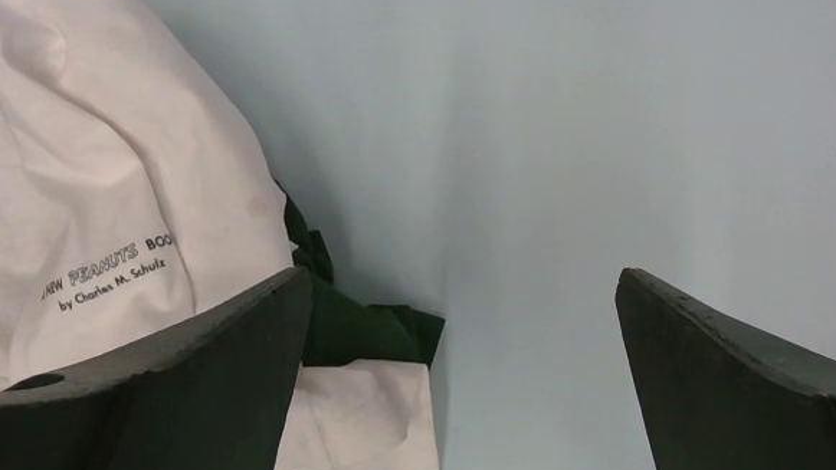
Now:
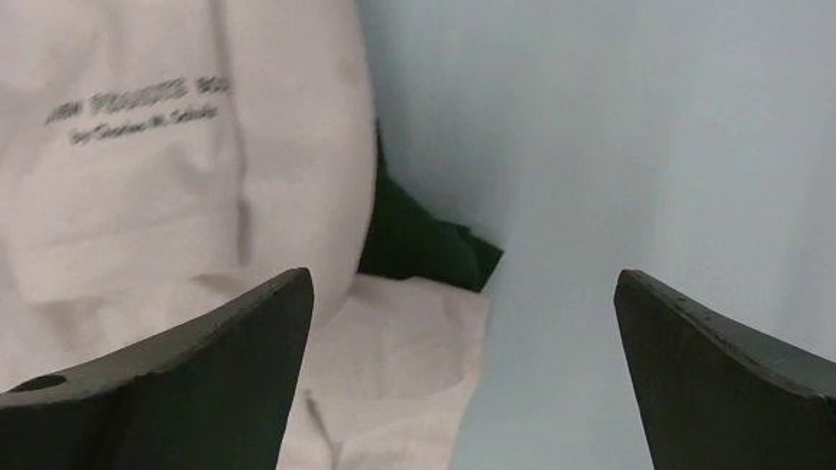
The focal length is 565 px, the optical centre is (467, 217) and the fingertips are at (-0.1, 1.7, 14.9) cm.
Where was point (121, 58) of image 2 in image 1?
[87, 238]
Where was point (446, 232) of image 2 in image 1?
[378, 316]
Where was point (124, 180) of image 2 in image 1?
[103, 332]
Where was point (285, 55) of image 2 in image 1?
[210, 206]
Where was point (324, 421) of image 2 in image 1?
out of view
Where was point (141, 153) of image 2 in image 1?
[113, 307]
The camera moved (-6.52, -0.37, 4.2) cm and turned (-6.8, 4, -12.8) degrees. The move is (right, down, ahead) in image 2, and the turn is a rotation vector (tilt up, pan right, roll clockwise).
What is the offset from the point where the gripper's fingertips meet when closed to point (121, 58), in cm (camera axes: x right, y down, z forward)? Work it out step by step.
In image 1: (87, 238)
Lens distortion: small
With the camera's turn undone = (87, 238) rotated by (6.8, -4, 12.8) degrees = (35, 76)
Disparity in x = 35 - 121 = -86 px
Pixels from centre = 35 - 467 = -432 px
Depth = (focal length * move right - pixels from centre * move ahead) / disparity = (565 * (-6.52) - (-432) * 4.2) / (-86) = (-3683.8 - (-1814.4)) / (-86) = -1869.4 / (-86) = 21.7 cm
Right of the camera ~ -13.5 cm
Down from the camera ~ -6.2 cm
Offset = (right, down, depth) - fingertips = (-13.5, -6.2, 21.7) - (-0.1, 1.7, 14.9) = (-13.4, -7.9, 6.8) cm
Would closing now pinch that exact spot? no
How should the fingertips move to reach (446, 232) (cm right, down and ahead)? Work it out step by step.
In image 1: (378, 316)
Lens distortion: small
With the camera's turn undone = (378, 316) rotated by (6.8, -4, 12.8) degrees = (326, 223)
Disparity in x = 326 - 446 = -120 px
Pixels from centre = 326 - 467 = -141 px
Depth = (focal length * move right - pixels from centre * move ahead) / disparity = (565 * (-6.52) - (-141) * 4.2) / (-120) = (-3683.8 - (-592.2)) / (-120) = -3091.6 / (-120) = 25.8 cm
Right of the camera = (x - centre x) * depth / focal length = (446 - 467) * 25.8 / 565 = -1.0 cm
Down from the camera = (y - centre y) * depth / focal length = (232 - 217) * 25.8 / 565 = 0.7 cm
Offset = (right, down, depth) - fingertips = (-1.0, 0.7, 25.8) - (-0.1, 1.7, 14.9) = (-0.9, -1.0, 10.9) cm
Would closing now pinch that exact spot? no
